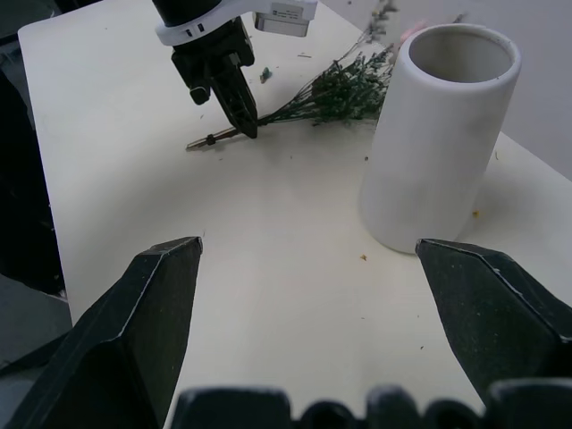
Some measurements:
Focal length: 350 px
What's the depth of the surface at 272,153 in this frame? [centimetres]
34.3
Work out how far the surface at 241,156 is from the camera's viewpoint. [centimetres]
34.3
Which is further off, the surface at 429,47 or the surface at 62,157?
surface at 62,157
